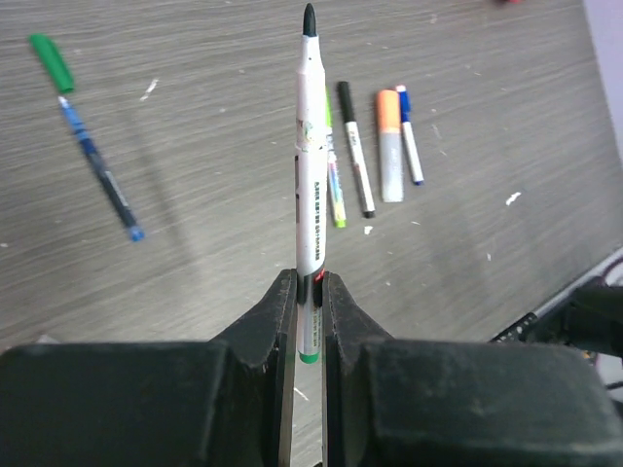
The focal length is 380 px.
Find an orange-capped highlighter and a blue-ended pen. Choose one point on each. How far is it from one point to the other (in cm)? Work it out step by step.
Orange-capped highlighter: pixel (387, 104), depth ~ 39.5 cm
Blue-ended pen: pixel (95, 162), depth ~ 28.7 cm
Difference in the image plane ~ 25.6 cm
Depth difference = 39.5 - 28.7 = 10.8 cm
Straight-line distance = sqrt(difference in the image plane**2 + depth difference**2) = sqrt(25.6**2 + 10.8**2) = 27.8 cm
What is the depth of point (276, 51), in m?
0.363
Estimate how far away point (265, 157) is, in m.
0.353
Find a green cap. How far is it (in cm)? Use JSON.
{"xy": [49, 53], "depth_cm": 27.4}
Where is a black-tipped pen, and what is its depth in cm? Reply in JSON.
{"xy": [310, 17], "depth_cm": 9.8}
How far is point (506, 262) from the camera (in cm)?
49.3
